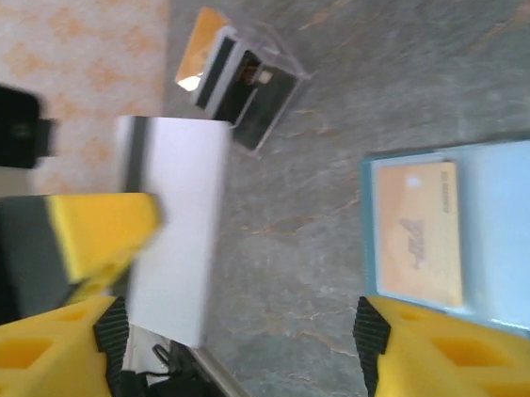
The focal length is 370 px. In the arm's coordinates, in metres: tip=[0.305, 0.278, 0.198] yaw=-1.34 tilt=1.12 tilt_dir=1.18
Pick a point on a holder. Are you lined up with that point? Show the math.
Holder: at (500, 234)
Spot straight below the gripper: right of the picture
Gap right in the picture: about -0.015 m
Gap up in the picture: about 0.013 m
Picture right, in the arm's axes = (cos(yaw), sin(yaw)) = (cos(-1.34), sin(-1.34)) = (0.229, -0.973)
Picture up, in the arm's axes = (-sin(yaw), cos(yaw)) = (0.973, 0.229)
Move = gap right * picture right + gap up * picture up = -0.015 * (0.229, -0.973) + 0.013 * (0.973, 0.229) = (0.009, 0.018) m
Goal = tip + move = (0.305, 0.278) + (0.009, 0.018) = (0.314, 0.296) m
Length of the move = sqrt(0.009^2 + 0.018^2) = 0.02012 m
Lined up (within 0.02 m)? 0.02012 >= 0.02, so no
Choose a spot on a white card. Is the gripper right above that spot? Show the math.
White card: at (175, 234)
Spot straight below the gripper: right of the picture
Gap right in the picture: about -0.056 m
Gap up in the picture: about 0.016 m
Picture right, in the arm's axes = (cos(yaw), sin(yaw)) = (cos(-1.34), sin(-1.34)) = (0.229, -0.973)
Picture up, in the arm's axes = (-sin(yaw), cos(yaw)) = (0.973, 0.229)
Move = gap right * picture right + gap up * picture up = -0.056 * (0.229, -0.973) + 0.016 * (0.973, 0.229) = (0.003, 0.058) m
Goal = tip + move = (0.305, 0.278) + (0.003, 0.058) = (0.308, 0.336) m
Length of the move = sqrt(0.003^2 + 0.058^2) = 0.058 m
Lined up (within 0.02 m)? 0.058 >= 0.02, so no
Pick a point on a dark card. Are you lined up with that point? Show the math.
Dark card: at (236, 79)
Spot straight below the gripper: right of the picture
Gap right in the picture: about -0.214 m
Gap up in the picture: about 0.151 m
Picture right, in the arm's axes = (cos(yaw), sin(yaw)) = (cos(-1.34), sin(-1.34)) = (0.229, -0.973)
Picture up, in the arm's axes = (-sin(yaw), cos(yaw)) = (0.973, 0.229)
Move = gap right * picture right + gap up * picture up = -0.214 * (0.229, -0.973) + 0.151 * (0.973, 0.229) = (0.098, 0.243) m
Goal = tip + move = (0.305, 0.278) + (0.098, 0.243) = (0.403, 0.521) m
Length of the move = sqrt(0.098^2 + 0.243^2) = 0.262 m
Lined up (within 0.02 m)? 0.262 >= 0.02, so no
